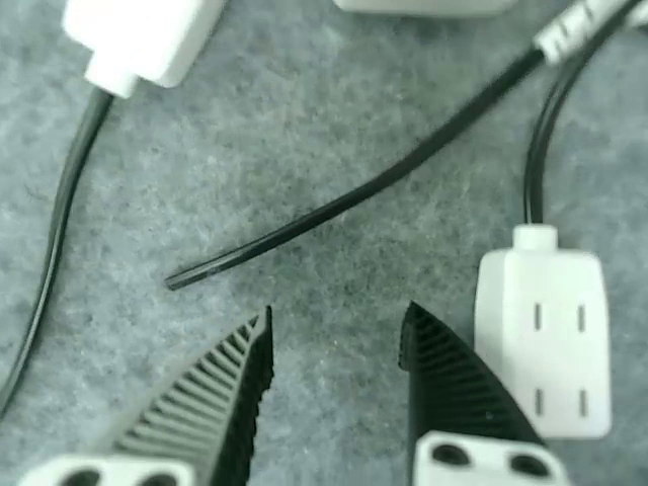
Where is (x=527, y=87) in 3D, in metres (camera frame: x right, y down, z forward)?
(0.065, -0.047, 0.143)

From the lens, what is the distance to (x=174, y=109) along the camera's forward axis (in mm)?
150

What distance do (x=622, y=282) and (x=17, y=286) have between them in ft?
0.674

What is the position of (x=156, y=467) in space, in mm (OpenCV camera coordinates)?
(-26, 37, 74)

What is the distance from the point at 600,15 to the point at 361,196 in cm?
8.7

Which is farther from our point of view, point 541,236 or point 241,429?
point 541,236

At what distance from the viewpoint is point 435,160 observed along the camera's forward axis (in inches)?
5.84

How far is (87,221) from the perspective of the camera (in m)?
0.157

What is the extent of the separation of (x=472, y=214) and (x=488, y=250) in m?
0.013

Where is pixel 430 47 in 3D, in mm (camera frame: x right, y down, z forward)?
(36, -61, 146)

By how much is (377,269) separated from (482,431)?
7.7 centimetres

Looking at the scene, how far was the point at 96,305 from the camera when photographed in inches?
6.36

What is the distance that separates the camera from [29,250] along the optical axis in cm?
16.1

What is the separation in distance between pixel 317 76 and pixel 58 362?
13.5 cm

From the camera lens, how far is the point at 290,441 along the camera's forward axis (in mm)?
163

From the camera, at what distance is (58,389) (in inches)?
6.55

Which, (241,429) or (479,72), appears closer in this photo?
(241,429)

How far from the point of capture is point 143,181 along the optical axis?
0.154m

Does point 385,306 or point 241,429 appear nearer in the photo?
point 241,429

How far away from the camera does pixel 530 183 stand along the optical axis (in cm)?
14.5

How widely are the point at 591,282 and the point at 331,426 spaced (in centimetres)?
9.5
